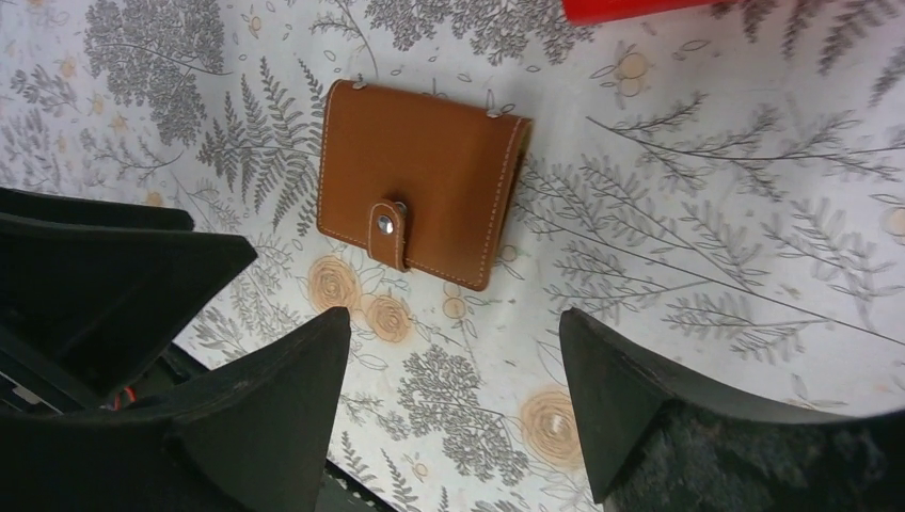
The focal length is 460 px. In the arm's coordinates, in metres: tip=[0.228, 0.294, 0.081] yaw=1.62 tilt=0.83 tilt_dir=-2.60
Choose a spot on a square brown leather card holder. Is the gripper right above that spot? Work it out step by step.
Square brown leather card holder: at (423, 154)
Spot straight below the gripper: (531, 276)
Offset right in the picture ≈ -0.046 m
Offset up in the picture ≈ 0.056 m
Picture right, in the arm's axes = (cos(yaw), sin(yaw)) = (cos(1.62), sin(1.62)) = (-0.049, 0.999)
Picture up, in the arm's axes = (-sin(yaw), cos(yaw)) = (-0.999, -0.049)
Move = offset right * picture right + offset up * picture up = -0.046 * (-0.049, 0.999) + 0.056 * (-0.999, -0.049) = (-0.054, -0.049) m
New position = tip + move = (0.228, 0.294) + (-0.054, -0.049) = (0.174, 0.245) m
Distance to move = sqrt((-0.054)^2 + (-0.049)^2) = 0.073 m
Lined up (within 0.02 m)? 0.073 >= 0.02, so no
